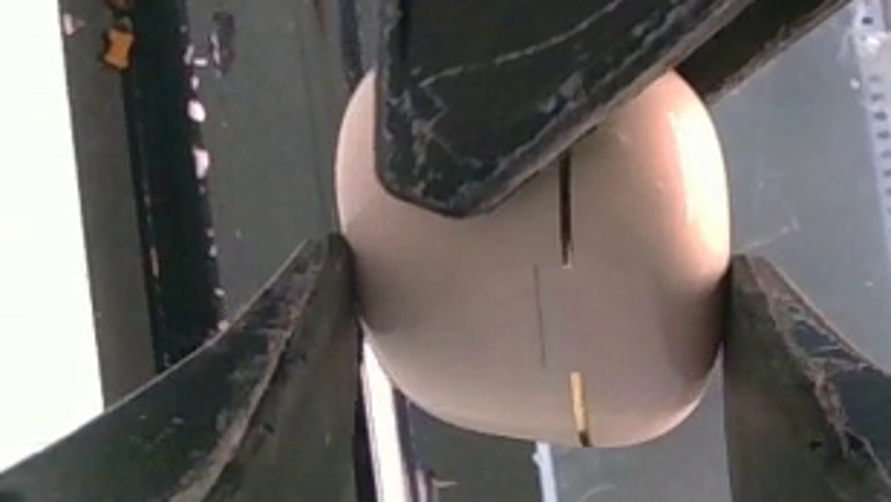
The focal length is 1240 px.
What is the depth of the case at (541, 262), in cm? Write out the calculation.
Actual size: about 4.1 cm
Edges: (357, 266), (732, 259)
Apparent size = sqrt((732 - 357)^2 + (266 - 259)^2) = 375 px
Depth = focal length * actual size / apparent size = 1240 * 4.1 / 375 = 13.6 cm
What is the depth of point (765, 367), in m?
0.115
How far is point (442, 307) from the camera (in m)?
0.137
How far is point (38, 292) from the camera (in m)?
0.280
